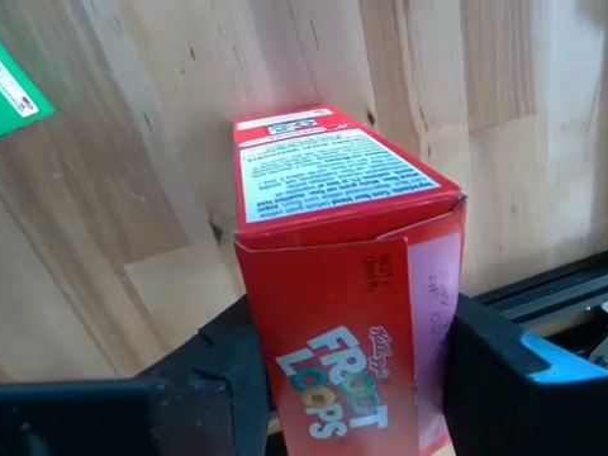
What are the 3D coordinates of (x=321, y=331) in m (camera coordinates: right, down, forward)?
(0.003, 0.019, 0.076)

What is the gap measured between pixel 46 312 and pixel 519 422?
8.01 inches

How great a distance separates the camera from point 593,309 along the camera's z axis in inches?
9.77

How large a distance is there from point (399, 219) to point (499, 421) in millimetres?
37

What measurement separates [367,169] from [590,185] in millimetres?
200

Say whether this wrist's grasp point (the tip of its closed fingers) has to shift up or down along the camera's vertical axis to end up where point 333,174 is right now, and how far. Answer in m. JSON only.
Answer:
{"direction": "up", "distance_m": 0.030}

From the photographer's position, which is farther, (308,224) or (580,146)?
(580,146)

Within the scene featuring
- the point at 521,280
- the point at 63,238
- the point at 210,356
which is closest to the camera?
the point at 210,356

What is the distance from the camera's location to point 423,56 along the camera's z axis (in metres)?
0.178

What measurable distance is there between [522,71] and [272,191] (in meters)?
0.166

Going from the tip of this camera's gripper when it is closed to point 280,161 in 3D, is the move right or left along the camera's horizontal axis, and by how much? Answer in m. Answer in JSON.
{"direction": "left", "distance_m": 0.019}

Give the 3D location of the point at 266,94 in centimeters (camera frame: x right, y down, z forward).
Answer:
(-1.6, -5.6, 17.3)

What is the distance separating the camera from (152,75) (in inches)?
6.39

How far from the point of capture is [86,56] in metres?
0.156

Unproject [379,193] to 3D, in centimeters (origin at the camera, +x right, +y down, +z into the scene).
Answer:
(1.3, -0.6, 7.3)

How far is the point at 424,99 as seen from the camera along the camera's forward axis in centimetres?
18.6

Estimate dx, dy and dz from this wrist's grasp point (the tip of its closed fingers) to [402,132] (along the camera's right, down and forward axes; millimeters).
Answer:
(32, -63, 82)

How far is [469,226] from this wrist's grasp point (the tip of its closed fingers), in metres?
0.135

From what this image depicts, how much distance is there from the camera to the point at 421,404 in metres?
0.085

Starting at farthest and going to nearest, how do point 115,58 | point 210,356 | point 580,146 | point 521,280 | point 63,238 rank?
point 521,280, point 580,146, point 63,238, point 115,58, point 210,356

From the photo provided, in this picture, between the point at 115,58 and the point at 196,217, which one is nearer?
the point at 115,58

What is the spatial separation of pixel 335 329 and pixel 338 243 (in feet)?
0.057

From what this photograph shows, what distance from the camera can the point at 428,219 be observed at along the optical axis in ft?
0.227

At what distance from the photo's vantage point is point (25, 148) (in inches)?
6.49

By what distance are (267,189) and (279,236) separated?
0.060 ft

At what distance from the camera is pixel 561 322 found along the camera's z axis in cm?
25.1

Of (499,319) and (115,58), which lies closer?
(499,319)
